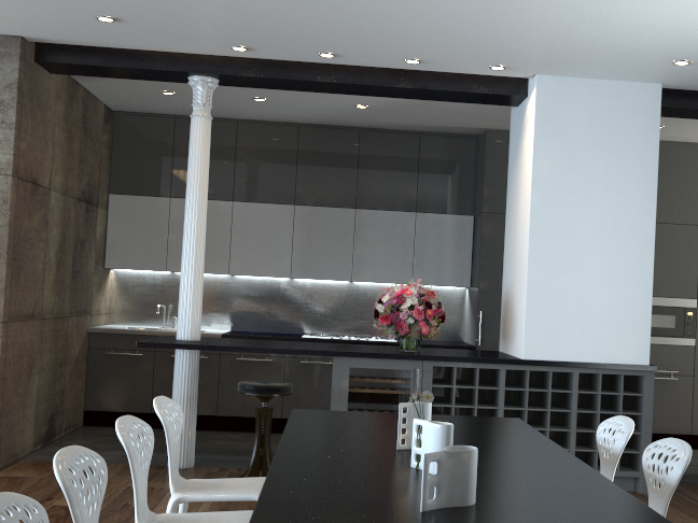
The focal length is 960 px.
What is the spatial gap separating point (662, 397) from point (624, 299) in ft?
8.78

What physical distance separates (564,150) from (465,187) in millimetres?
2699

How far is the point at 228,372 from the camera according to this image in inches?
354

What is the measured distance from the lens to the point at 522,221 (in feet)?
23.1

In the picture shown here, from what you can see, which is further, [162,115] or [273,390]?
[162,115]

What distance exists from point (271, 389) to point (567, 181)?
2.56 meters

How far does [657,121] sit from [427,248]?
3141 mm

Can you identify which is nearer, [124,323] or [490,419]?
[490,419]

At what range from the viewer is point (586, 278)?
6.79 meters

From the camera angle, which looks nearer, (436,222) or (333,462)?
(333,462)

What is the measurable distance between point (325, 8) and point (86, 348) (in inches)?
183

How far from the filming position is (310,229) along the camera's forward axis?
945cm

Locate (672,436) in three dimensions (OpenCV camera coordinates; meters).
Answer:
(3.13, 1.70, 9.03)

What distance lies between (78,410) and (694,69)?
5969 mm

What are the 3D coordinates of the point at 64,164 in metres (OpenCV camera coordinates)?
(-2.30, -0.79, 7.94)

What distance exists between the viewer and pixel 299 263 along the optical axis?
372 inches

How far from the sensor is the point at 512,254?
24.3 ft

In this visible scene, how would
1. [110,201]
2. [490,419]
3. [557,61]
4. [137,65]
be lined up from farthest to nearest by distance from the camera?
[110,201] → [137,65] → [557,61] → [490,419]

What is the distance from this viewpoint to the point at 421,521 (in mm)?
2596

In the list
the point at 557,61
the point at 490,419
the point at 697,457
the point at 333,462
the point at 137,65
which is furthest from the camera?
the point at 697,457

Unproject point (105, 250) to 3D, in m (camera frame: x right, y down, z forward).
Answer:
(-2.34, -0.11, 9.42)

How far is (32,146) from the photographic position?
7141mm

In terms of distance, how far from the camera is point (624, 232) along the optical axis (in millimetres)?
6801
